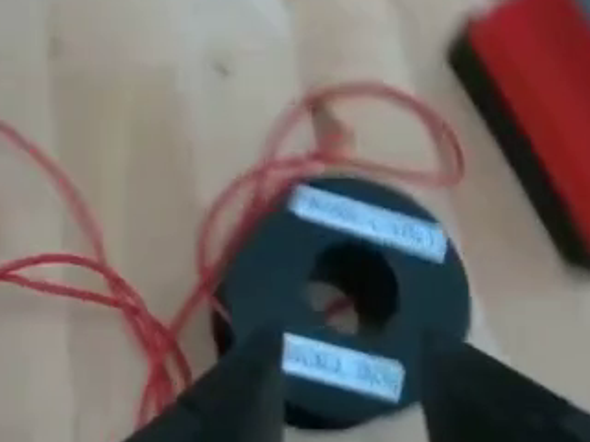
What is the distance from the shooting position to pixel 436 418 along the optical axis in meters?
0.091

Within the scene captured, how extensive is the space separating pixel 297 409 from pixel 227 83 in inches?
4.82

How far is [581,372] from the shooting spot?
0.197 metres

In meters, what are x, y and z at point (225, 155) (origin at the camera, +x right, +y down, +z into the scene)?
(-0.023, -0.022, 0.204)

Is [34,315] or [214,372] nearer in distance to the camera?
[214,372]

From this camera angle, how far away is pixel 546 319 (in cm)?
20.3

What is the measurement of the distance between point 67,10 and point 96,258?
0.314ft

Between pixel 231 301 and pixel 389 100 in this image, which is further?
pixel 389 100

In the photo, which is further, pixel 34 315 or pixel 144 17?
pixel 144 17

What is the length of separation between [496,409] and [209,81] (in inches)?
6.67

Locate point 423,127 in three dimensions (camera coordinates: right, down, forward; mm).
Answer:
(48, -35, 226)

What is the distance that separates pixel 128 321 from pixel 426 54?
15.6 centimetres

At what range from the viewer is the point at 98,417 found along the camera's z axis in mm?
161

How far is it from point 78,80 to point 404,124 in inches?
4.61

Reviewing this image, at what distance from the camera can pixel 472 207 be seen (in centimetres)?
21.6

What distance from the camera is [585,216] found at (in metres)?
0.204

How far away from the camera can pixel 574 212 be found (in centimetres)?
20.7

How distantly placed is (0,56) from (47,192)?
0.054 m

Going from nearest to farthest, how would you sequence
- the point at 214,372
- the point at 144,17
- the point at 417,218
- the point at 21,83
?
the point at 214,372, the point at 417,218, the point at 21,83, the point at 144,17

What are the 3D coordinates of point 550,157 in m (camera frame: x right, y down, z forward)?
(0.090, -0.022, 0.211)

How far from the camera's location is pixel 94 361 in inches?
6.58

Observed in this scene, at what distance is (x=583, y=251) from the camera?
0.679 feet

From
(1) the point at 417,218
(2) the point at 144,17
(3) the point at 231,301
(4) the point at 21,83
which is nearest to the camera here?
(3) the point at 231,301
